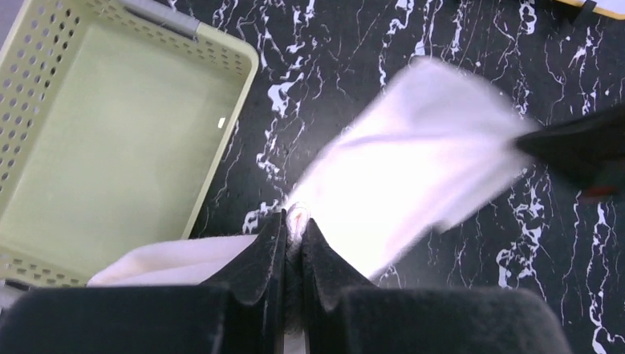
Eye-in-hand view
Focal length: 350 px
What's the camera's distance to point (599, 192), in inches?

11.9 inches

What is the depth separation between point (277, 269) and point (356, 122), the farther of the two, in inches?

13.2 inches

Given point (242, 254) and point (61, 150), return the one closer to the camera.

point (242, 254)

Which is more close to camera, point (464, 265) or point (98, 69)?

point (98, 69)

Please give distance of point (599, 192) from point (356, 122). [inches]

9.4 inches

